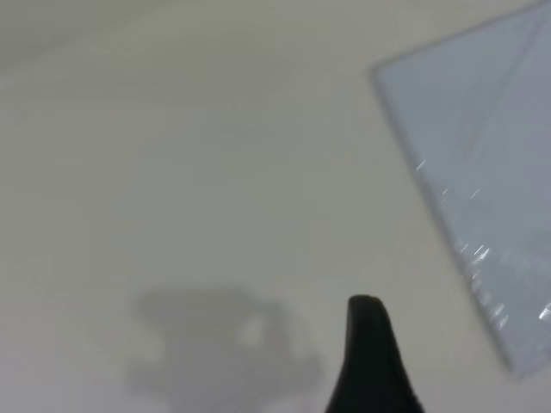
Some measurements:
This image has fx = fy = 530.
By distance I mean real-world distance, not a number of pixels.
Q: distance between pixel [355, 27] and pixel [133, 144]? My estimate is 24.0 centimetres.
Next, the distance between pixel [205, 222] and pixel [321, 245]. Somewhere around 10.5 centimetres.
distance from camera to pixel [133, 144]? It's about 47.3 centimetres away.
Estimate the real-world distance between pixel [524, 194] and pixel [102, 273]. approx 38.7 centimetres
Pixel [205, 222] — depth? Approximately 46.5 centimetres.
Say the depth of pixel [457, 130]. It's 50.2 centimetres away.
